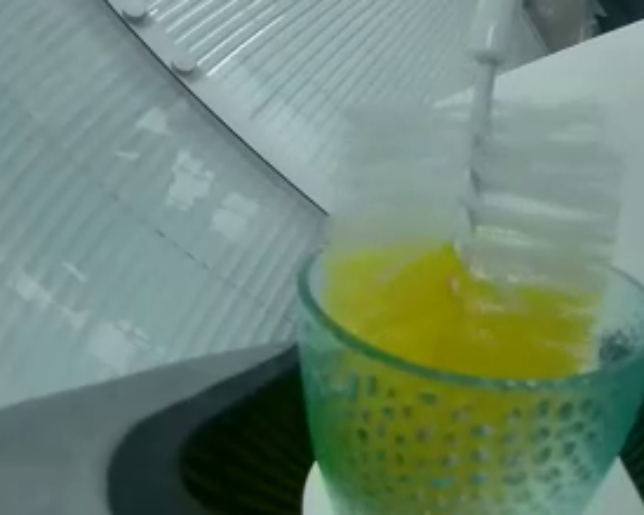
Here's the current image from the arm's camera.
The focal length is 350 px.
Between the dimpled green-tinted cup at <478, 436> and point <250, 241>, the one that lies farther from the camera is point <250, 241>.
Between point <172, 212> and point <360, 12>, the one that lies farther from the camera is point <360, 12>.
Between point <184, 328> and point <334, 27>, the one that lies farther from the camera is point <334, 27>.
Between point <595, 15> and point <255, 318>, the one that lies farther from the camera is point <595, 15>.
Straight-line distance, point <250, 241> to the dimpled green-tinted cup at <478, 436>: 49.1 cm.
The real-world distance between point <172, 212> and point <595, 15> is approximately 158.4 cm.
